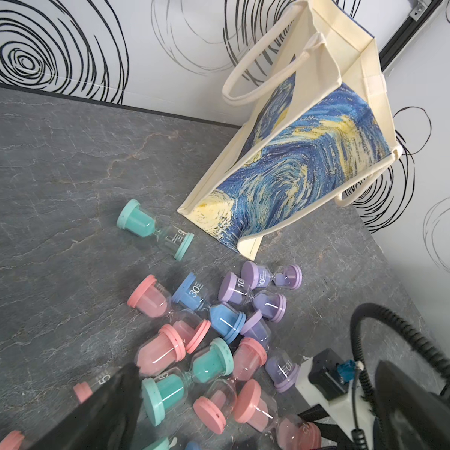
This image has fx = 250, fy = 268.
(1) How deep is the canvas bag seen at <315, 141> relative to the fingertips, in the gripper's pointing direction?
A. 40.9 inches
B. 21.6 inches
C. 77.4 inches
D. 11.4 inches
Solution: D
(2) Looking at the image, is the canvas bag seen at <315, 141> situated on the gripper's left or right?
A. right
B. left
Solution: A
(3) State the up/down offset of the canvas bag seen at <315, 141> from the gripper's pointing line in the gripper's own frame.
A. 1.2 inches down
B. 1.2 inches up
Solution: B
